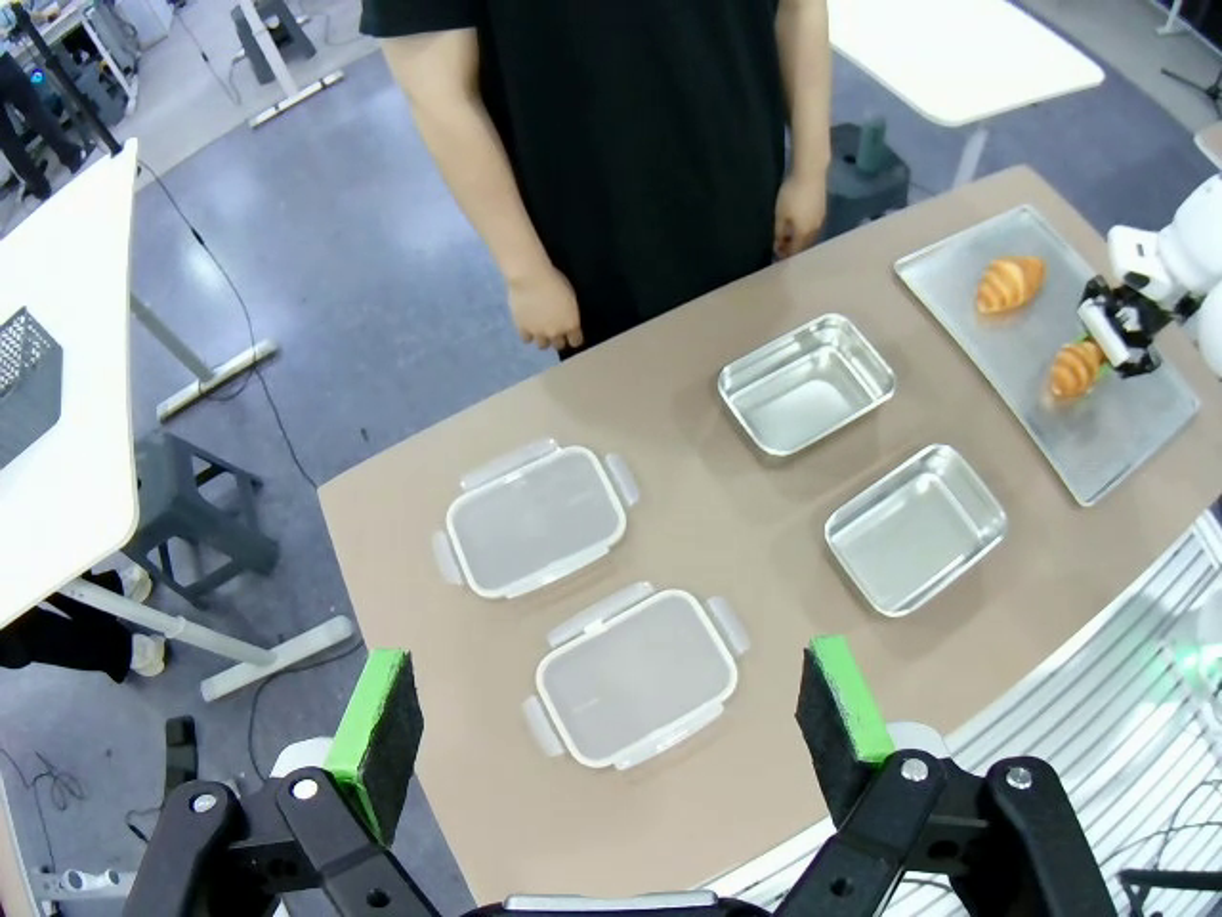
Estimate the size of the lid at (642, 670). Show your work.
Physical size ≈ 19.2 cm
Endpoints: (552, 719), (717, 631)
Apparent size = √((717 − 552)² + (719 − 631)²) = 187 px
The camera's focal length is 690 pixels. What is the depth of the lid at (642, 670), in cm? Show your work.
Distance = focal length × physical size ÷ apparent size = 690 × 19.2 ÷ 187 = 70.8 cm
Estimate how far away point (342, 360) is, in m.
2.01
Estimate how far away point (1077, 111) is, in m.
2.18
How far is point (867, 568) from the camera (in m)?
0.70
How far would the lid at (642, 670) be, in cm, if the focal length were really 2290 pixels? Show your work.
Distance = focal length × physical size ÷ apparent size = 2290 × 19.2 ÷ 187 = 235.1 cm
